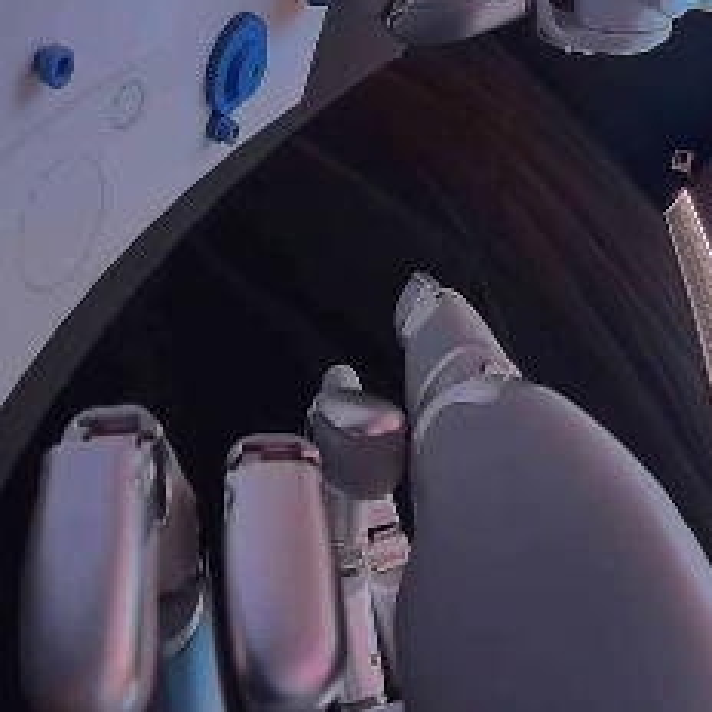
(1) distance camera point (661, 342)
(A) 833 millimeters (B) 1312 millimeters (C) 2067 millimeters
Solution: (B) 1312 millimeters
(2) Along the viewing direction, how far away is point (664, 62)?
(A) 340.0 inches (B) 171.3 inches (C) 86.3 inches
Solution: (C) 86.3 inches
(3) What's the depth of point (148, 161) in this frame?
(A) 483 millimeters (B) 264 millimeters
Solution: (B) 264 millimeters
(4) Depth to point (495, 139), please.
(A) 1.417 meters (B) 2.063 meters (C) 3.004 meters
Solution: (A) 1.417 meters
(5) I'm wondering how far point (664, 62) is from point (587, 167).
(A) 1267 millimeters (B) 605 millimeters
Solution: (A) 1267 millimeters
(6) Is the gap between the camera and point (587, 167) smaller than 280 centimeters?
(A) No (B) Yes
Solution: (B) Yes
